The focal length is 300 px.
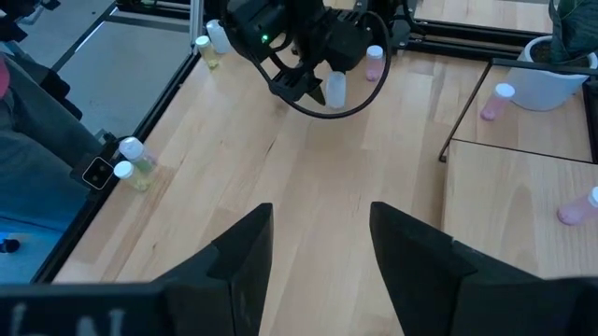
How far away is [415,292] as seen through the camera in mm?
80

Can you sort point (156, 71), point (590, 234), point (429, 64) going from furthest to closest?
point (156, 71) → point (429, 64) → point (590, 234)

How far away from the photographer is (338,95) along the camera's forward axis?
1.711 ft

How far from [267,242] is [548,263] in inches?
15.89

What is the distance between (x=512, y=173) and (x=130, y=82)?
195.5cm

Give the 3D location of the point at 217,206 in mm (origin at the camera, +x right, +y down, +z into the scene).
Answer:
(-126, 68, 475)

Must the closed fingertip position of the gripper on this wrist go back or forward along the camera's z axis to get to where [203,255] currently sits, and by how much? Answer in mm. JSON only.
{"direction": "back", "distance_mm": 43}

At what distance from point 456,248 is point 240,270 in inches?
1.98

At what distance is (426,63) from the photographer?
0.58 m

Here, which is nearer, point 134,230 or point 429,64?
point 134,230

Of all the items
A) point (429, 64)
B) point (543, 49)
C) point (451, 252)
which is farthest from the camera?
point (429, 64)

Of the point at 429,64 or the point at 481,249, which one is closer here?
the point at 481,249

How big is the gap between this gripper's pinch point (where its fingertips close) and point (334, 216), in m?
0.35

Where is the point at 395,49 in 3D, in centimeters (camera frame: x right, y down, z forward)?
(19.3, -22.5, 58.5)

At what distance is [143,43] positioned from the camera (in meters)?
1.94

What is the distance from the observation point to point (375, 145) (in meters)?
0.50

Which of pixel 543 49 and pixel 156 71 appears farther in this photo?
pixel 156 71

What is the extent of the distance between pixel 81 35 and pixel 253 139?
7.488ft

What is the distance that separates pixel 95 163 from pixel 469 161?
570mm

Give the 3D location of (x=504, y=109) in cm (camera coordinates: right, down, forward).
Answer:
(35.4, -9.3, 50.9)

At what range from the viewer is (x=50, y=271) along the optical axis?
1.464 feet

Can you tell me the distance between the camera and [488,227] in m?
0.37

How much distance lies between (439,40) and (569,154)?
29.9cm

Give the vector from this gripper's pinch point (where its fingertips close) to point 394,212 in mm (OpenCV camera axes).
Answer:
(21, -3, -13)

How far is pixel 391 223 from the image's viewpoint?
0.09m

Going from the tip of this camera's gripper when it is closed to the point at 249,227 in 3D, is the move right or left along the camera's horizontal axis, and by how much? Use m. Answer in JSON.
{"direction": "left", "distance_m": 0.023}

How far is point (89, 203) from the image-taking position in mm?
497
